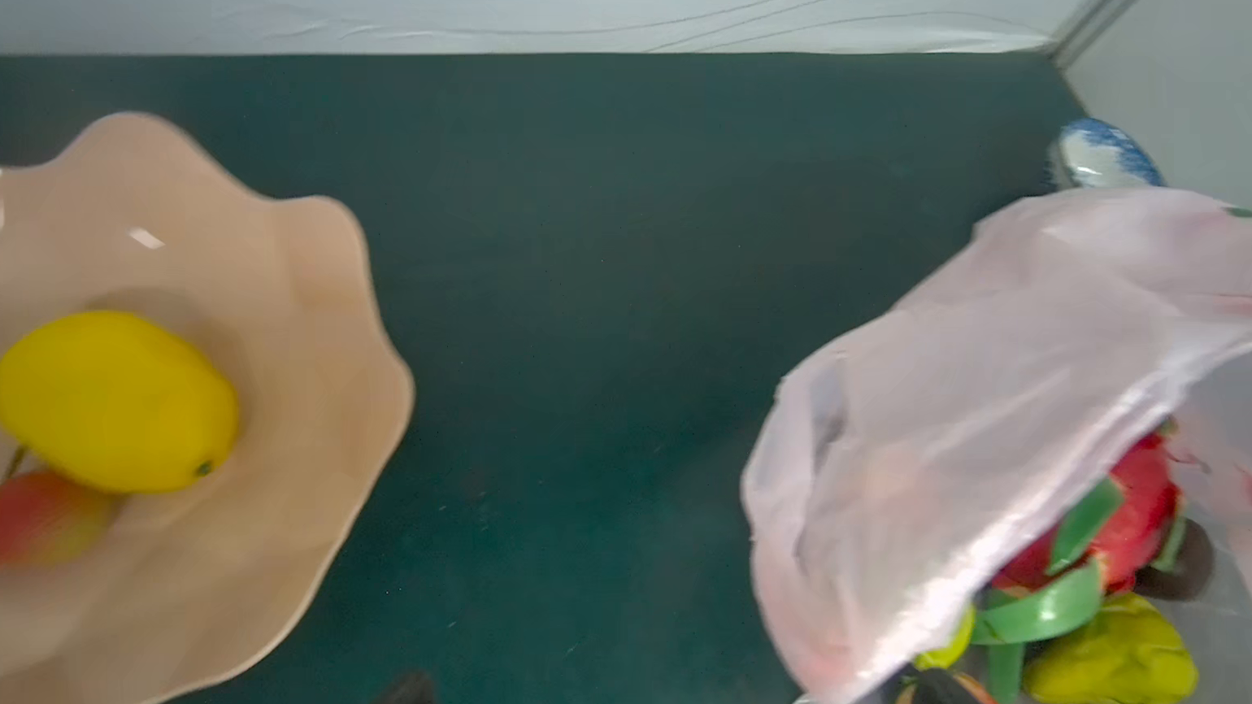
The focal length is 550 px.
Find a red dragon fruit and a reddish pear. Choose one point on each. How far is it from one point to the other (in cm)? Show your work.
Red dragon fruit: at (1136, 500), depth: about 30.9 cm
Reddish pear: at (39, 520), depth: about 21.6 cm
Difference in the image plane: about 51.4 cm
Depth difference = 30.9 - 21.6 = 9.3 cm
Total distance = sqrt(difference in the image plane^2 + depth difference^2) = sqrt(51.4^2 + 9.3^2) = 52.2 cm
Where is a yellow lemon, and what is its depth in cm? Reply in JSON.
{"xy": [114, 399], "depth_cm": 21.6}
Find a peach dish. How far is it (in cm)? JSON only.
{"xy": [367, 332], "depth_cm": 26.0}
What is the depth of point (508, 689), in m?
0.272
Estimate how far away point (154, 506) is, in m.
0.251
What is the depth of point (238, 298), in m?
0.281
